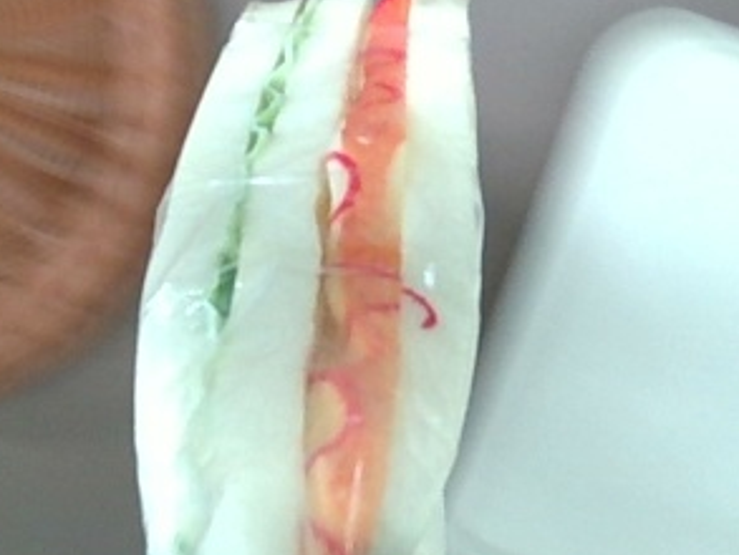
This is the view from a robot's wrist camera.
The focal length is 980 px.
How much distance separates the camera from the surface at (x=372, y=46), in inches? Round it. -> 6 in
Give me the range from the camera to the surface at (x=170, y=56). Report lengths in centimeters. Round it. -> 36 cm
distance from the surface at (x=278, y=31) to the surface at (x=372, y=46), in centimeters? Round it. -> 2 cm
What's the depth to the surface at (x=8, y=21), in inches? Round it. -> 16 in
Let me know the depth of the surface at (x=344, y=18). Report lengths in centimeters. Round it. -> 16 cm
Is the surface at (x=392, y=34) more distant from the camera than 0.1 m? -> yep
